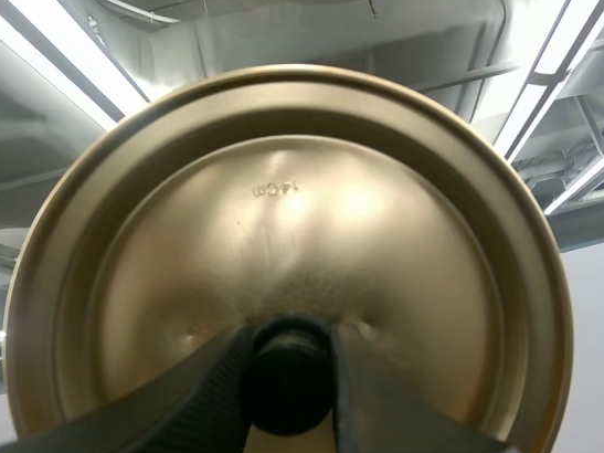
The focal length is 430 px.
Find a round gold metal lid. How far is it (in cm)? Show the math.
Position in the image: (158, 207)
Opposite edges: (27, 241), (563, 277)
Apparent size = sqrt((563 - 27)^2 + (277 - 241)^2) = 537 px
Physical size ≈ 17.6 cm
Depth = focal length * physical size / apparent size = 430 * 17.6 / 537 = 14.1 cm
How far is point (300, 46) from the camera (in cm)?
174.1
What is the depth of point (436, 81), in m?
2.063
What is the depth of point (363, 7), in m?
1.763
